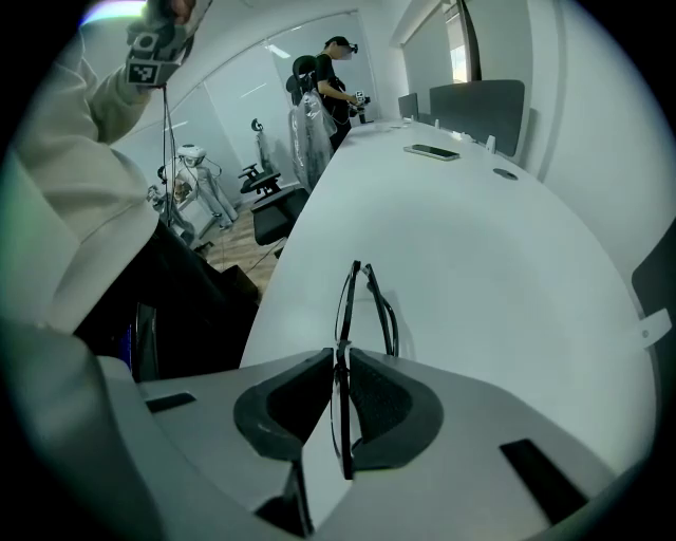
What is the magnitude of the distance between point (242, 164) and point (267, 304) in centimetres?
289.3

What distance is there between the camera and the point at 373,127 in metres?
0.93

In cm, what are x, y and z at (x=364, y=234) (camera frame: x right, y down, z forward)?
(3.2, -4.8, 20.8)

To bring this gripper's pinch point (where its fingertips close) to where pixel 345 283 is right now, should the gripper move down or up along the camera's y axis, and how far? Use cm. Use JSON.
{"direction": "up", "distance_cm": 3.8}

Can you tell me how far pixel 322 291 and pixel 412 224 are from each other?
0.480 feet

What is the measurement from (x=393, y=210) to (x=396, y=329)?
0.575 ft

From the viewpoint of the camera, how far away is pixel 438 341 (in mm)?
110

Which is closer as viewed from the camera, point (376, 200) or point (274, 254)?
point (376, 200)

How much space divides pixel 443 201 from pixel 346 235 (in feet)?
0.55

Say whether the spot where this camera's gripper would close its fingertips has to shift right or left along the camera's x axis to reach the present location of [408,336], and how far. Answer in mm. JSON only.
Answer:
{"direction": "right", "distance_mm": 62}

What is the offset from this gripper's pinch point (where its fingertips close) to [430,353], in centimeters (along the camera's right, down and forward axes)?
(7.7, 1.3, 0.0)

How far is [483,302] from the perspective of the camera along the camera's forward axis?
0.381ft

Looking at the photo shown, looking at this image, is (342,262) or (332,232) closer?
(342,262)

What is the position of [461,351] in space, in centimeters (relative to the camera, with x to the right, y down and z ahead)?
(9.5, 6.5, 10.0)

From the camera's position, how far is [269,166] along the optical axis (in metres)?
1.75

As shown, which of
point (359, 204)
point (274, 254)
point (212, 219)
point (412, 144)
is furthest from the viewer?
point (212, 219)

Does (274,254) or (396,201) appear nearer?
(396,201)

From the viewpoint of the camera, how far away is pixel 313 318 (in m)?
0.15

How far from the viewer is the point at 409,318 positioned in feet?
0.42

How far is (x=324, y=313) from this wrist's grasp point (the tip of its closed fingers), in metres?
0.05

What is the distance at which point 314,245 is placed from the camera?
8.58 inches

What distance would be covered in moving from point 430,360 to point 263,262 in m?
1.54

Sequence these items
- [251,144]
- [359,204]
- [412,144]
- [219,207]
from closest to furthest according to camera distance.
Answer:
[359,204]
[412,144]
[251,144]
[219,207]

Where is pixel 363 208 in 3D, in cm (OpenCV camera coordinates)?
(3.7, -10.0, 24.7)

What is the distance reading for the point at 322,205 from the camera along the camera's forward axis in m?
0.29

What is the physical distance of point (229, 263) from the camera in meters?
1.56

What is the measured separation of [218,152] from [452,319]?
3.27 meters
